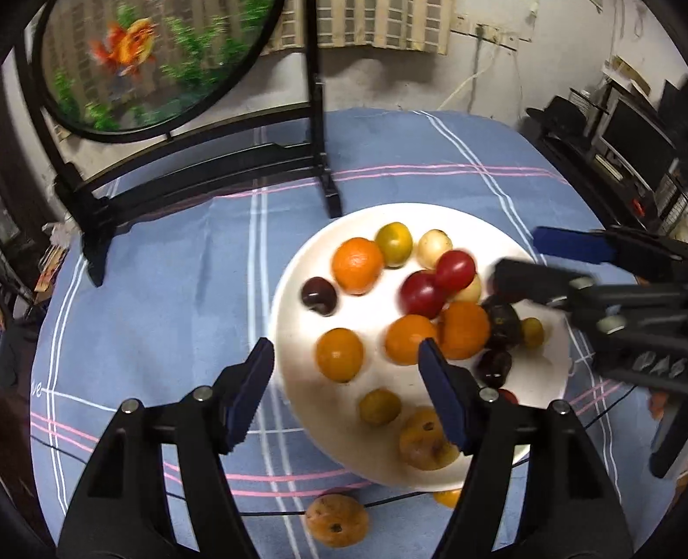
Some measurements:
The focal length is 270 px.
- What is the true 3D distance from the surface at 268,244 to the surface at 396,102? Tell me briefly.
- approx 0.89 m
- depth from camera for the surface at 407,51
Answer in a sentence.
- I'd say 0.65 m.
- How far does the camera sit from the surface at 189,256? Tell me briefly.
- Around 0.26 m.
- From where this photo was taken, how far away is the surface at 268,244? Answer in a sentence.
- Its depth is about 0.28 m.
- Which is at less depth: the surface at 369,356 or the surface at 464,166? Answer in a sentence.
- The surface at 369,356 is in front.
